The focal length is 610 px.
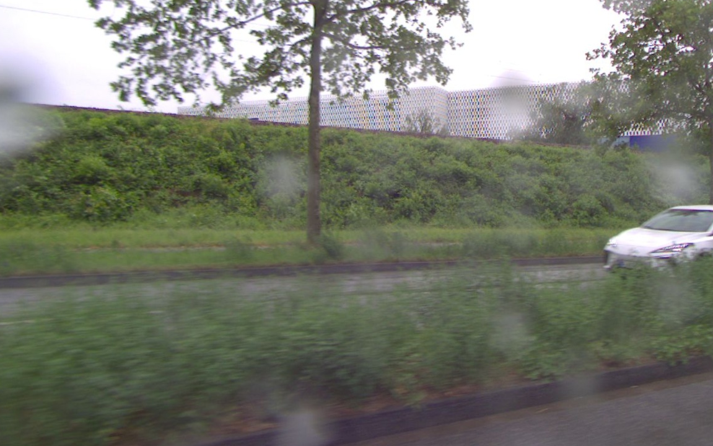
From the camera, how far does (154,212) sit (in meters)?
23.4

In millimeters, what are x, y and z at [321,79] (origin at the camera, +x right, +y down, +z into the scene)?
(-950, -3893, 17317)

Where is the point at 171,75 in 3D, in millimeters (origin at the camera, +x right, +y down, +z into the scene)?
(-4087, -3178, 14061)

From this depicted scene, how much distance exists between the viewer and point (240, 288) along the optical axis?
495 cm

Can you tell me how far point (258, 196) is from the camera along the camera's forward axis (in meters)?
25.2

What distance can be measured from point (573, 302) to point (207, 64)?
11.4m

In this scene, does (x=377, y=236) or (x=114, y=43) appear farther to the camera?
(x=377, y=236)

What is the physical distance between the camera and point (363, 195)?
29866 millimetres

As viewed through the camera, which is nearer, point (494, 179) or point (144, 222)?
point (144, 222)

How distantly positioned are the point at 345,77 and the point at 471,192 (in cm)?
1573

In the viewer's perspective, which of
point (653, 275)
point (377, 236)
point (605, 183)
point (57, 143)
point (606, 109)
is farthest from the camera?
point (605, 183)

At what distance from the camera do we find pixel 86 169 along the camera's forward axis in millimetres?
26510

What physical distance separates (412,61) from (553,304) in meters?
12.9

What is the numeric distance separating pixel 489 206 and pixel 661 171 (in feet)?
64.5

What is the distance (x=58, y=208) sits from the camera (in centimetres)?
2305

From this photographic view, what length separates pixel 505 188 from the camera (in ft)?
110

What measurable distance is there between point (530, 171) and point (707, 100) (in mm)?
16855

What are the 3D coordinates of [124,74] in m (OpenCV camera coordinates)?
(-4.78, -2.98, 13.19)

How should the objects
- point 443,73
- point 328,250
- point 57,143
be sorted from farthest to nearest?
point 57,143, point 443,73, point 328,250

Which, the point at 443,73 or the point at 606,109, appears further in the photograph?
the point at 606,109

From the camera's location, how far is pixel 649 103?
1850 cm

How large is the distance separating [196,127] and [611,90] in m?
20.2

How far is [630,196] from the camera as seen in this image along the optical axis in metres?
37.1
